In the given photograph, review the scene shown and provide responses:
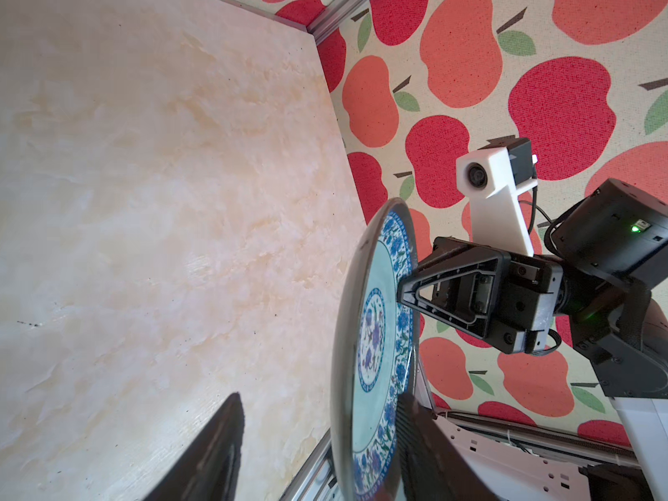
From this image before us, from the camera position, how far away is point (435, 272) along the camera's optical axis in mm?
214

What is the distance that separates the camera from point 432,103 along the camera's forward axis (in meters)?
0.59

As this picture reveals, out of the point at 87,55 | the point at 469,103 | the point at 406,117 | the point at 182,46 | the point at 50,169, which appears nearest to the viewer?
the point at 50,169

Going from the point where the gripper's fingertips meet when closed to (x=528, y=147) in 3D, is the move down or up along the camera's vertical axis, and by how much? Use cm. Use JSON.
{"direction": "up", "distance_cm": 12.1}

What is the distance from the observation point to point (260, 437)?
400 millimetres

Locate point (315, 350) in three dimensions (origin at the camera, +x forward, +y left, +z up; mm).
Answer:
(502, 36, -165)

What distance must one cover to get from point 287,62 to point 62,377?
0.57 metres

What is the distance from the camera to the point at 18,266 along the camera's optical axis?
23.6 cm

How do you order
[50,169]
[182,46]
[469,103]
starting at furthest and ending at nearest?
[469,103], [182,46], [50,169]

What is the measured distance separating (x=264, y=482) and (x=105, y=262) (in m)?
0.34

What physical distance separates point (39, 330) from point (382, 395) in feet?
1.00

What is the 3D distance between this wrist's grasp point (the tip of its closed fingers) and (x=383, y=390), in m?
0.11

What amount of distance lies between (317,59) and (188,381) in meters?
0.65

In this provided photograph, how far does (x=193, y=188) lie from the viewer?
1.209 ft

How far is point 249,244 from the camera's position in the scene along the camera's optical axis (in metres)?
0.43

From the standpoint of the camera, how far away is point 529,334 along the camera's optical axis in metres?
0.21

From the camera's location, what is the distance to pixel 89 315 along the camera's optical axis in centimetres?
27.0

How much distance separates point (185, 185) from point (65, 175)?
4.67 inches

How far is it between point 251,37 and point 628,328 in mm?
612

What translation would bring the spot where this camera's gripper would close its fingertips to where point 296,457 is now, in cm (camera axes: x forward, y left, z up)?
(34.9, 5.5, -25.4)

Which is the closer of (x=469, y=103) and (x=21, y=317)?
(x=21, y=317)

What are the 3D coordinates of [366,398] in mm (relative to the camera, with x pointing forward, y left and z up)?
(162, -18, -79)

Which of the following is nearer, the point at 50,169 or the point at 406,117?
the point at 50,169

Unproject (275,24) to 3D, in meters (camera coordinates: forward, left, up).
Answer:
(0.535, 0.116, 0.413)

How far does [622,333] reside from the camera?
240 millimetres

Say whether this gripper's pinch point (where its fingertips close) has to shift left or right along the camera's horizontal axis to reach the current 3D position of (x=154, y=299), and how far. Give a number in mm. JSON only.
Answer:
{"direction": "left", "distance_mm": 204}

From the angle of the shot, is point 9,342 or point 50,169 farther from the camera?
point 50,169
